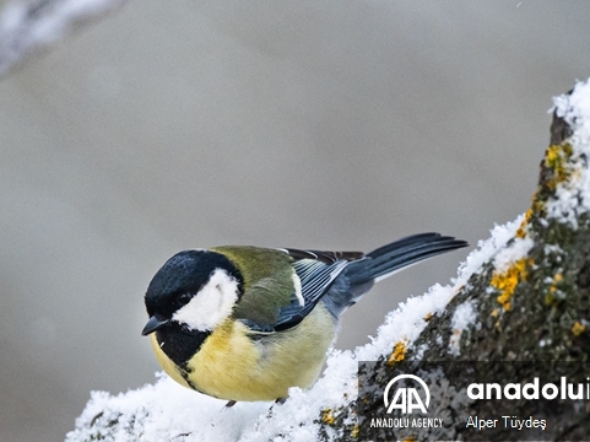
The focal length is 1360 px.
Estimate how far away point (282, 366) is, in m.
0.49
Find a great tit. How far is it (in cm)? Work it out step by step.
Pixel: (263, 311)
Opposite edges: (152, 345), (466, 244)
Span in pixels = √((466 - 152)² + (345 - 244)²) = 330 px
True span ≈ 12.3 cm
Depth = focal length × true span / span in pixels = 1360 × 12.3 / 330 = 50.7 cm
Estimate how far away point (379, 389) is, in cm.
36.5
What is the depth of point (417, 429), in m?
0.35
